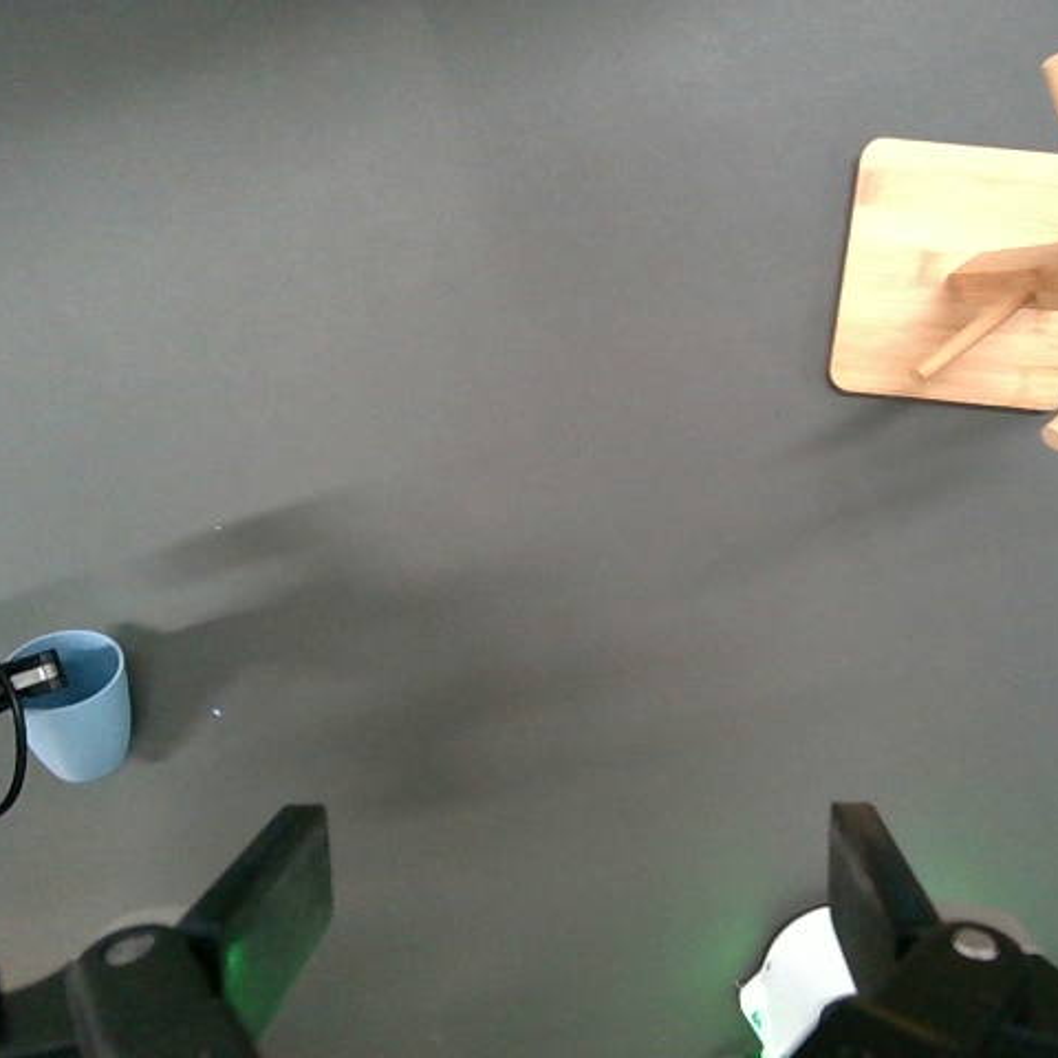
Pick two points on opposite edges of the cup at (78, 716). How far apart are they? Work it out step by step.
Actual size ≈ 11.8 cm
Edge pixels: (62, 631), (90, 778)
Size in pixels = √((90 − 62)² + (778 − 631)²) = 150 px
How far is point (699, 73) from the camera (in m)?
0.545
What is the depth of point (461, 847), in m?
0.704
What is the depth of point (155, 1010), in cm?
9.1
